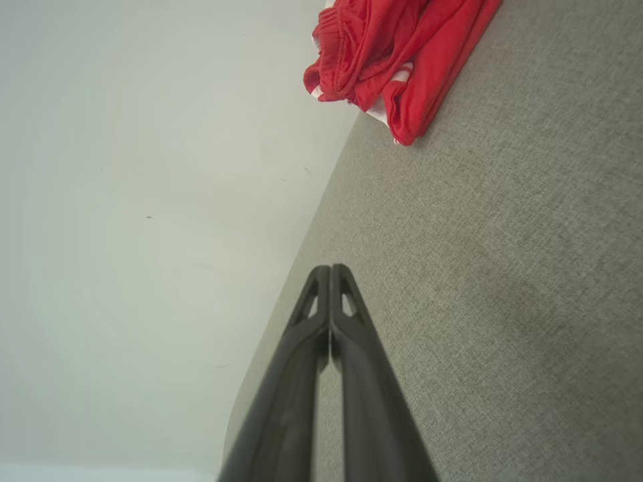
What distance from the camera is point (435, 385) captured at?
158 millimetres

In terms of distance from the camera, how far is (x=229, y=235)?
23.56 inches

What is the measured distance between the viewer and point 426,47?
0.202 metres

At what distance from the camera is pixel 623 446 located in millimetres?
88

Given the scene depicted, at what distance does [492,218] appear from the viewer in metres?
0.156

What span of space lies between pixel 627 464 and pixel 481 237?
0.100 metres

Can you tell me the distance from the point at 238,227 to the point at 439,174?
0.445m

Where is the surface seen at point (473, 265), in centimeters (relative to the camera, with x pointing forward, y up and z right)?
(15.9, -1.2, 7.5)

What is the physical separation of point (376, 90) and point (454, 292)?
147 millimetres

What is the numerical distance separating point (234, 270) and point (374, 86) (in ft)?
1.576

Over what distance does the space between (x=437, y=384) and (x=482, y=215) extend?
8.7 cm

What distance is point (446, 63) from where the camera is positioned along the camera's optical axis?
0.655ft

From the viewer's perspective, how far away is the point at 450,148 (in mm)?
204

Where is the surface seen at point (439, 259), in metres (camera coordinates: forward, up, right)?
(0.185, -0.011, 0.067)

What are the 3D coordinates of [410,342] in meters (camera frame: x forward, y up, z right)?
(0.186, -0.058, 0.051)

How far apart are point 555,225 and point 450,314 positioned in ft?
0.213

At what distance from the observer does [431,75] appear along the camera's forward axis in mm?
203

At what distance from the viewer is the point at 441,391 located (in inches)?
6.05
